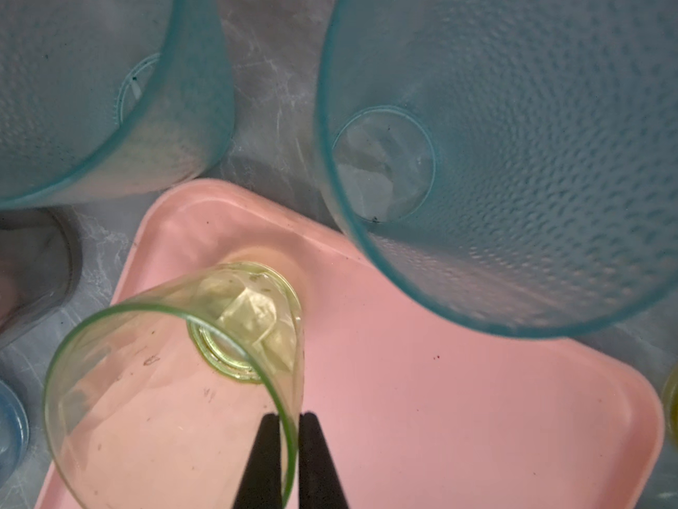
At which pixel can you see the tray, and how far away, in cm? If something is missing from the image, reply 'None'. (456, 443), 20 cm
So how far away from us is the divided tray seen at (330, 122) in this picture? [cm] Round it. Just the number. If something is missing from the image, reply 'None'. None
